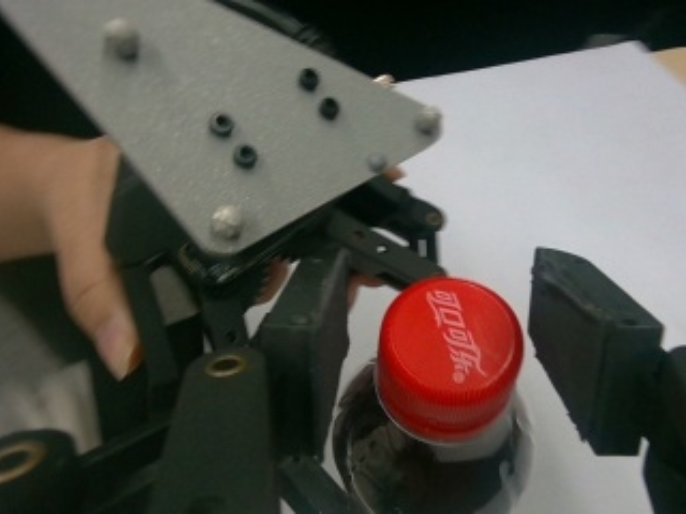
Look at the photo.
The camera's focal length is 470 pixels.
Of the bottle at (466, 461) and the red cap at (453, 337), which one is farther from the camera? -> the bottle
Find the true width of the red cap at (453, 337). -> approx. 3 cm
